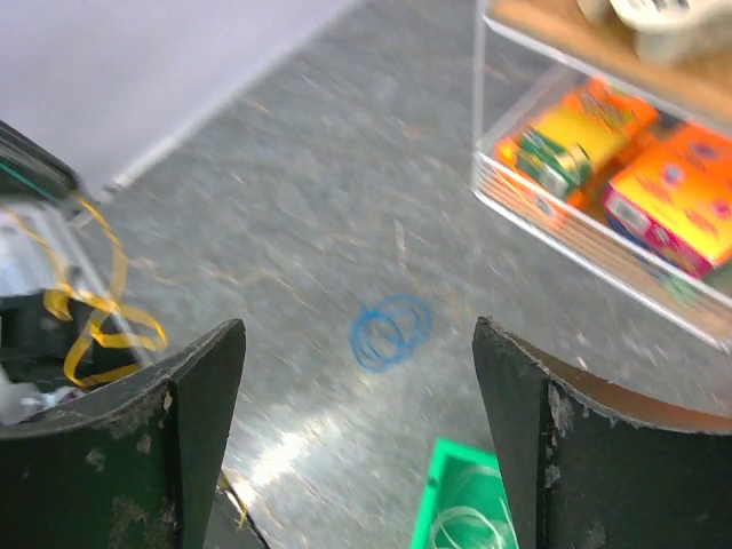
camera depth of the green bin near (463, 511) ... 41 cm
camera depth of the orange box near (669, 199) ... 38 cm
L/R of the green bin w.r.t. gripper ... Right
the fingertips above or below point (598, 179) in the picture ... Below
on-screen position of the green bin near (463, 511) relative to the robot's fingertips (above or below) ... Below
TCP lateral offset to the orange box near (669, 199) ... Right by 26 cm
